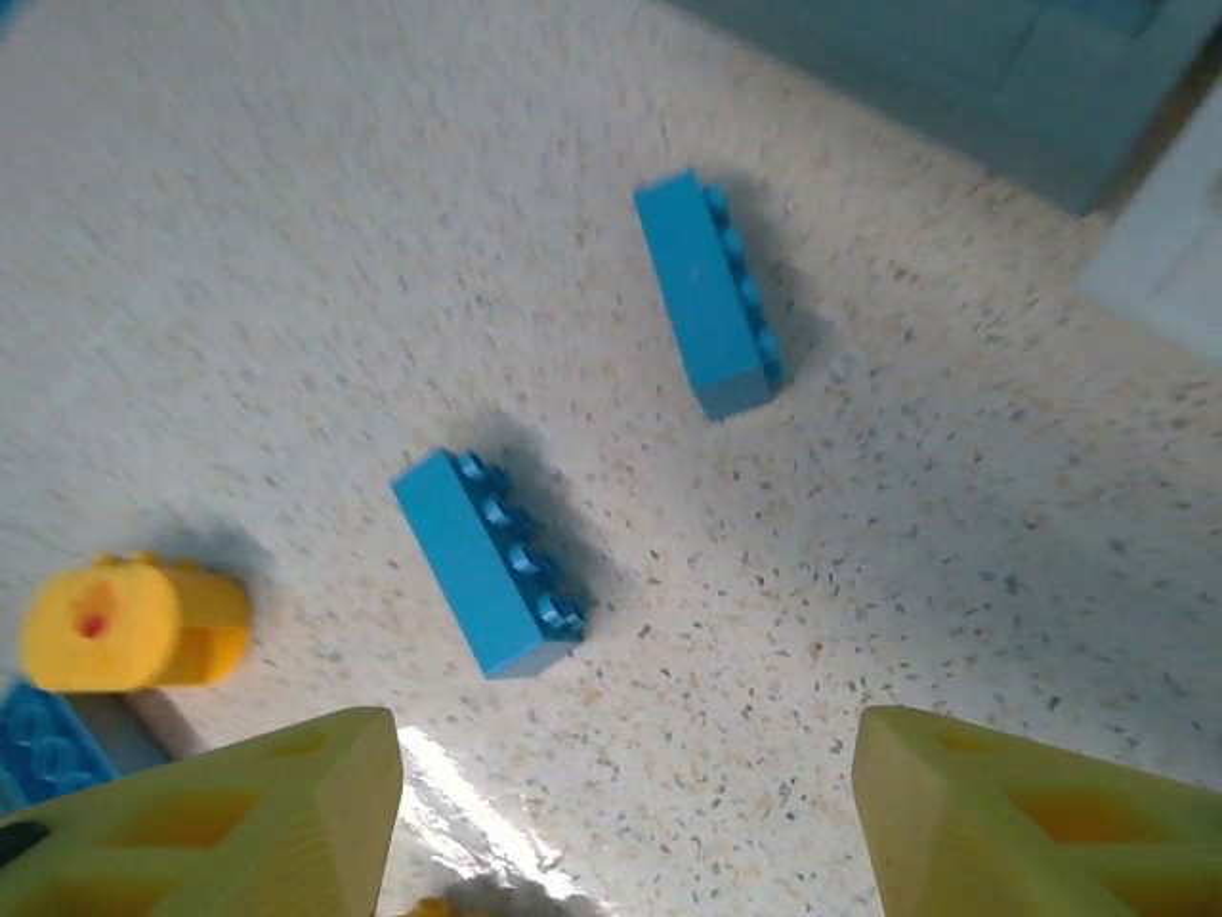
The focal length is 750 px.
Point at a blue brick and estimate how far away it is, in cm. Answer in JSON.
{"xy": [711, 295], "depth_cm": 19.8}
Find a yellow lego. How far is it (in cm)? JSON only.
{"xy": [142, 621], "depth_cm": 22.6}
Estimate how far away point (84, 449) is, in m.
0.294
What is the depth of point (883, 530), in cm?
20.1
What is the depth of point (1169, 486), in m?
0.184
